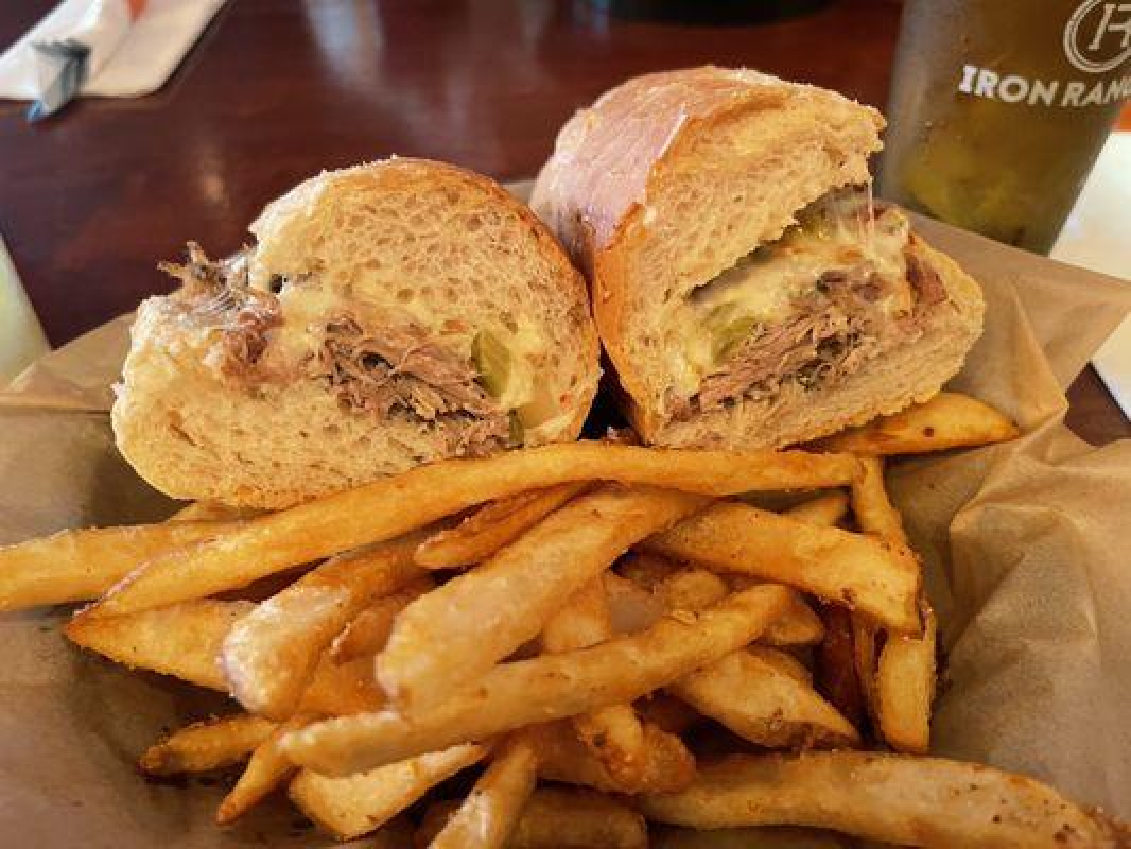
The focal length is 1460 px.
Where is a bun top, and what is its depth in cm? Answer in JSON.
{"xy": [684, 130], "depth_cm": 24.8}
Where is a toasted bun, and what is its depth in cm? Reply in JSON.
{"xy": [368, 274], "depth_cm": 25.2}
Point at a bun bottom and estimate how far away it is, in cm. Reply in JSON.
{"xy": [849, 393], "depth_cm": 28.3}
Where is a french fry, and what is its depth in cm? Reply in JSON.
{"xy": [448, 499], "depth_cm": 24.4}
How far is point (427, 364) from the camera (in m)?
0.257
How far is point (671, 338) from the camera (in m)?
0.266
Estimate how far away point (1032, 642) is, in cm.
24.6
